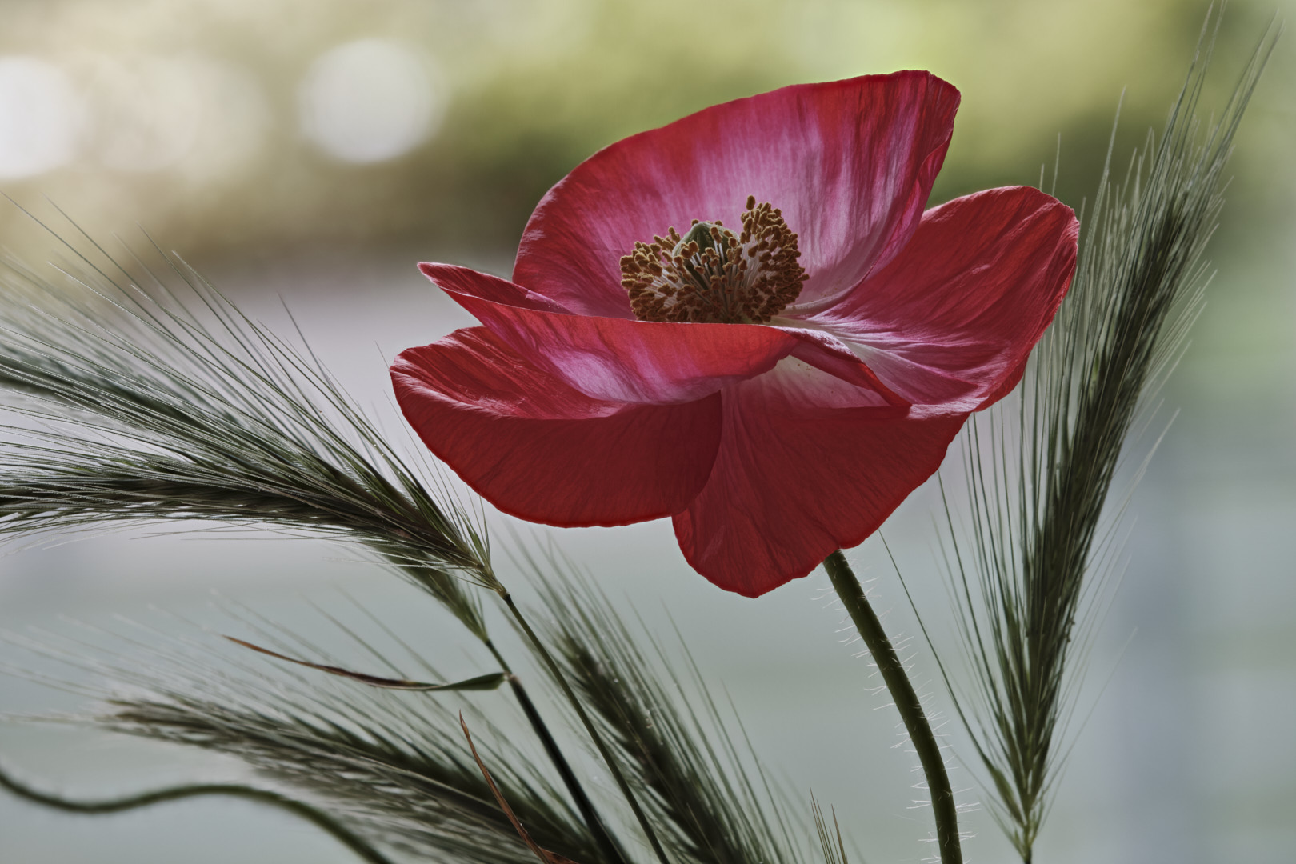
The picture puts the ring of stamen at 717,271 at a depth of 6 inches.
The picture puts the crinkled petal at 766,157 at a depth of 6 inches.
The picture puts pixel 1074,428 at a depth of 6 inches.
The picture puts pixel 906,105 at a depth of 5 inches.
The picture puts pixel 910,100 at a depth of 5 inches.
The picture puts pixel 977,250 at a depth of 5 inches.
